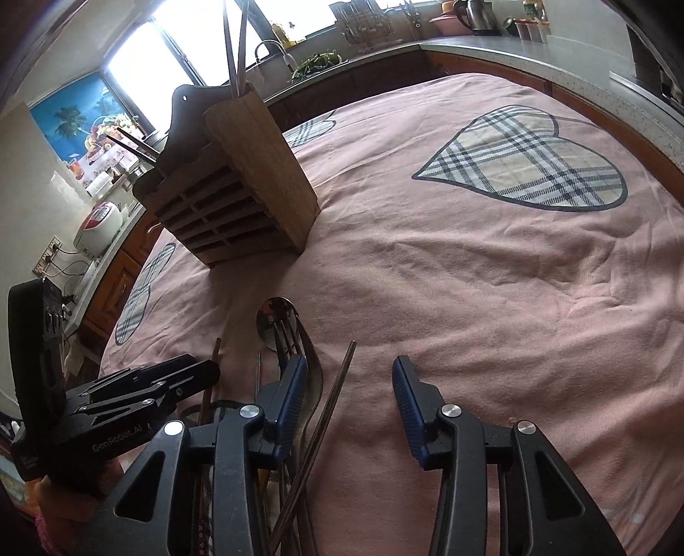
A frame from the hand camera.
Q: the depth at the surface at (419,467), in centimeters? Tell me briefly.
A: The surface at (419,467) appears at a camera distance of 9.6cm.
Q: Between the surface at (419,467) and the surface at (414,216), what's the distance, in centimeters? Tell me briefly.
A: Straight-line distance, the surface at (419,467) to the surface at (414,216): 16.3cm.
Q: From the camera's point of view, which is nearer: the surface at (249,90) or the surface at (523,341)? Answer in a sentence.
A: Of the surface at (249,90) and the surface at (523,341), the lower depth value goes to the surface at (523,341).
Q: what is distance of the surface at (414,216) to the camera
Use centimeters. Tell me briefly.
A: The surface at (414,216) is at a depth of 18.5cm.
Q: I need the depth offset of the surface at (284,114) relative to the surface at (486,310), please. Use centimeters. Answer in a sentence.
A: The surface at (284,114) is farther from the camera than the surface at (486,310) by 94.6cm.
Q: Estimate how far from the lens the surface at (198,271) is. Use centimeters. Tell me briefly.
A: From the lens, the surface at (198,271) is about 28.3cm away.
